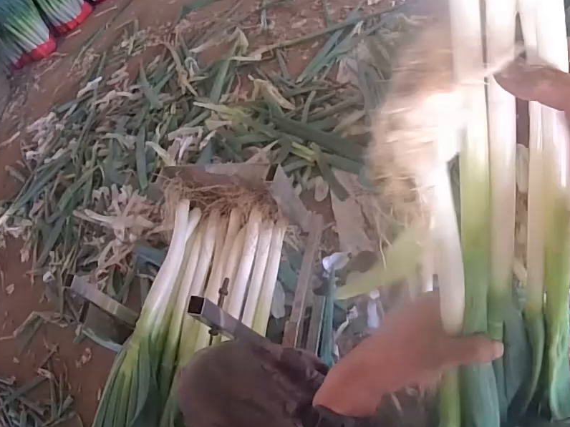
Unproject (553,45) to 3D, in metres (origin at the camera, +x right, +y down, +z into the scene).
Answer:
(0.153, -0.101, 0.209)

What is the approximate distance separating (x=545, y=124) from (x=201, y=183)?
718 millimetres

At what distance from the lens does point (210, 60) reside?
162.9 cm

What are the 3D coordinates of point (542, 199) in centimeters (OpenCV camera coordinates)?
(17.7, -0.8, 26.8)

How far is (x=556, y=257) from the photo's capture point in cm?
28.5

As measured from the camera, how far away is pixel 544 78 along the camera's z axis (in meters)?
0.207

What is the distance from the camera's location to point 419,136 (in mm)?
220

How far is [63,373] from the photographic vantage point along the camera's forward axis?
45.87 inches

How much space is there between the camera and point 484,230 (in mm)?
301

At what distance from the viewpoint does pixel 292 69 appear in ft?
4.745

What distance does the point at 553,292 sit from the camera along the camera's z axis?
11.82 inches

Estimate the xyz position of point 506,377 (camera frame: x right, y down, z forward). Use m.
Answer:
(0.208, 0.169, 0.375)

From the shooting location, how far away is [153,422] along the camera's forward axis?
26.64 inches
